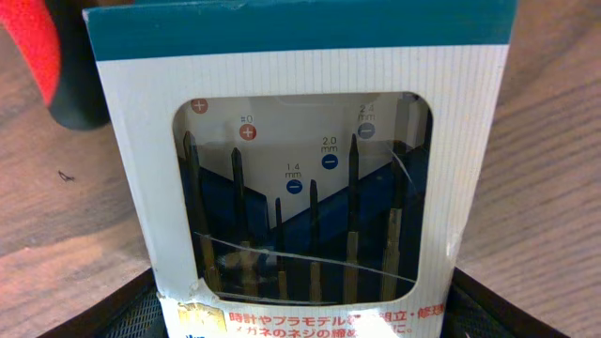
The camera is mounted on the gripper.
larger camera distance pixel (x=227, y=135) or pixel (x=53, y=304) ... pixel (x=53, y=304)
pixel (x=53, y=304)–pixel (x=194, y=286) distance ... 0.069 m
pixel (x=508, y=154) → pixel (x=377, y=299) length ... 0.056 m
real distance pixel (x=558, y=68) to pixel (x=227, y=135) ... 0.086 m
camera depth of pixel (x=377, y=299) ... 0.070 m
